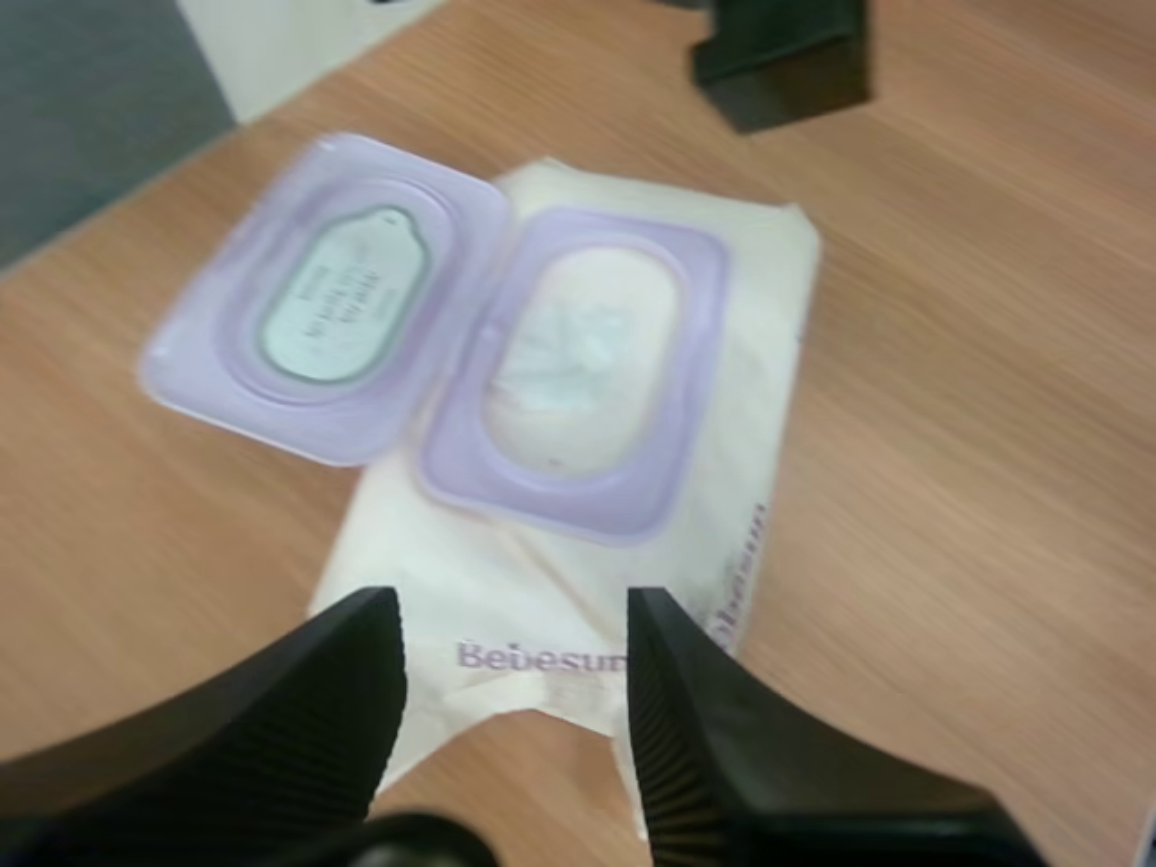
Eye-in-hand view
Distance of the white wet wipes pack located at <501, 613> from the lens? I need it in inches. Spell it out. seven inches
